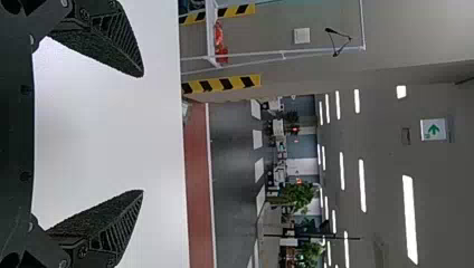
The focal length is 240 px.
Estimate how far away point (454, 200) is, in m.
2.566
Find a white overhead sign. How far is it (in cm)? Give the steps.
Location: (433, 125)
Opposite edges: (433, 118), (433, 140)
Size in the image = 140 - 118 = 22 px
True size ≈ 22.7 cm
Distance = focal length * true size / size in the image = 240 * 22.7 / 22 = 247.6 cm
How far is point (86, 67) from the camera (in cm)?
28.3
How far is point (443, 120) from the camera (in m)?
2.537
